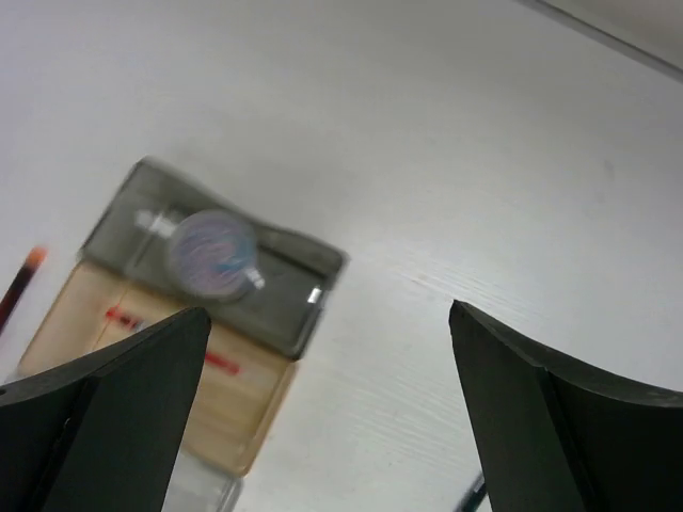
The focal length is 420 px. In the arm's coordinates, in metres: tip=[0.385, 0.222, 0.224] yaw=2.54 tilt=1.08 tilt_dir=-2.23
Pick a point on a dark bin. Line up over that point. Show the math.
Dark bin: at (288, 309)
Going straight down, the gripper lands at: (316, 329)
Offset right in the image ~ -0.020 m
Offset up in the image ~ 0.017 m
Image right, in the arm's axes = (cos(yaw), sin(yaw)) = (cos(2.54), sin(2.54)) = (-0.824, 0.566)
Image up, in the arm's axes = (-sin(yaw), cos(yaw)) = (-0.566, -0.824)
Move = offset right * image right + offset up * image up = -0.020 * (-0.824, 0.566) + 0.017 * (-0.566, -0.824) = (0.007, -0.025) m
Goal = tip + move = (0.385, 0.222) + (0.007, -0.025) = (0.392, 0.197) m
Length of the move = sqrt(0.007**2 + (-0.025)**2) = 0.026 m
Lined up already (within 0.02 m)? 0.026 >= 0.02, so no
